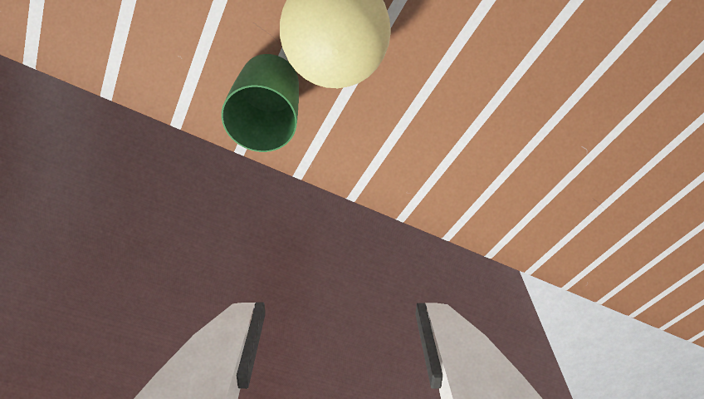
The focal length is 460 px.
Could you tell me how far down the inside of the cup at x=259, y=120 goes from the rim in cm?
5.0
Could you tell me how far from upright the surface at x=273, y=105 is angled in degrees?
90
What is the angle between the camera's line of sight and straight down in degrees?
38
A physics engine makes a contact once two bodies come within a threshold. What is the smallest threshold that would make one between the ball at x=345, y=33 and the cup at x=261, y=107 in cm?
1.1
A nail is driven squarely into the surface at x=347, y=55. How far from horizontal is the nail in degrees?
79
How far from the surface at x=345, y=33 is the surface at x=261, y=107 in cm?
11.1
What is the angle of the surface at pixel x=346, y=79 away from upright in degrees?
51
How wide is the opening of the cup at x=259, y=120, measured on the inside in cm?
4.5
